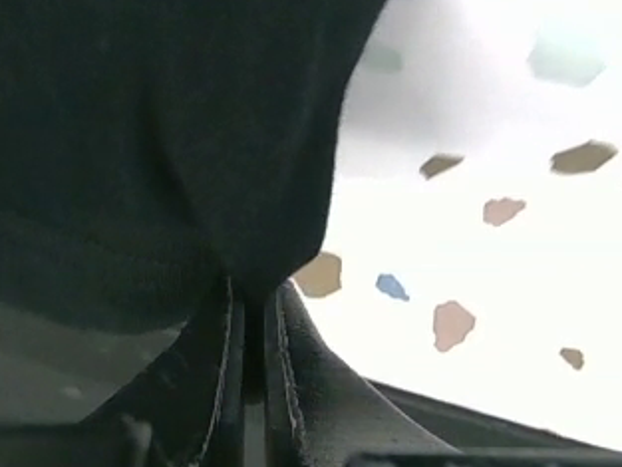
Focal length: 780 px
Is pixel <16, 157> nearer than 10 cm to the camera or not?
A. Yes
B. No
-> B
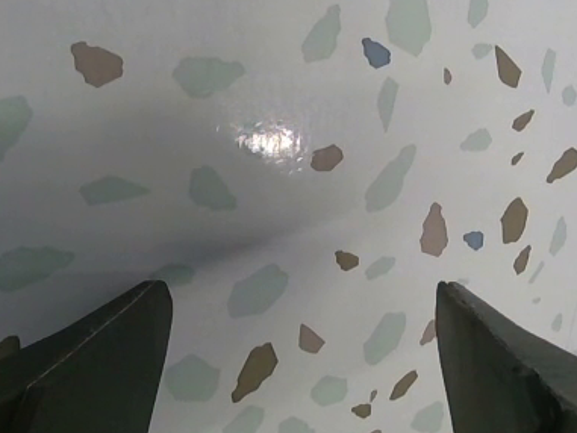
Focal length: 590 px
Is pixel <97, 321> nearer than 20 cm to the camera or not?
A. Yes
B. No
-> A
